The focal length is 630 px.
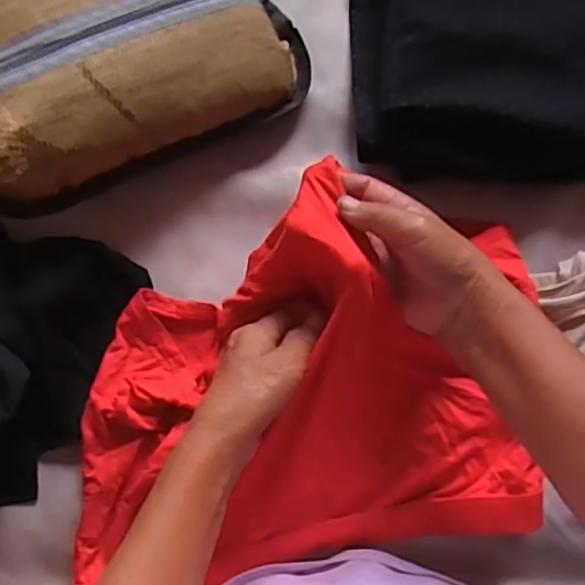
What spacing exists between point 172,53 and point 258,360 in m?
0.211

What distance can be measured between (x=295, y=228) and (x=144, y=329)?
14.2cm

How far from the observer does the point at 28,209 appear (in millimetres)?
412

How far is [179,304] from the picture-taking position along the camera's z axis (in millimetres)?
462

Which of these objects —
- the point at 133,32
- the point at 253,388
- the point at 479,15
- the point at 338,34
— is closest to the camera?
the point at 253,388

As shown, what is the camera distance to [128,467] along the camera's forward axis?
435 mm

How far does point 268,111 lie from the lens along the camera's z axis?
1.539 ft

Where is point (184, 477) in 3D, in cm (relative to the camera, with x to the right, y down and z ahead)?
(-6.0, 10.2, 34.0)

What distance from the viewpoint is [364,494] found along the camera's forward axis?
0.448 m

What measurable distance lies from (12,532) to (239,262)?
25.6cm

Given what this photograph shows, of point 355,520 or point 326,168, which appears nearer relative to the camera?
point 326,168

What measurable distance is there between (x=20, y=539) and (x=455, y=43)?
18.50 inches

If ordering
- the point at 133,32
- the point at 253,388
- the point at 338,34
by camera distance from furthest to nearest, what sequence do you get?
1. the point at 338,34
2. the point at 133,32
3. the point at 253,388

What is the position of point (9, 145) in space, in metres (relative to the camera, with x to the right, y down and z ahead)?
(-0.174, -0.090, 0.389)

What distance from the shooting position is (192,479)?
0.340 meters

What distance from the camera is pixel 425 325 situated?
1.283ft

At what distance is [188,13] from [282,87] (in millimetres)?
81

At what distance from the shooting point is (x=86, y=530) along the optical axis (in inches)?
16.90

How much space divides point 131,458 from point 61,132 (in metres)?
0.223

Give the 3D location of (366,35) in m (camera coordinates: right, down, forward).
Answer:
(0.056, -0.194, 0.492)

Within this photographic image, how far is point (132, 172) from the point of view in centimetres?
46.1

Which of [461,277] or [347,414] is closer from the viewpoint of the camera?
[461,277]

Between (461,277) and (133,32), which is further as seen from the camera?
(133,32)
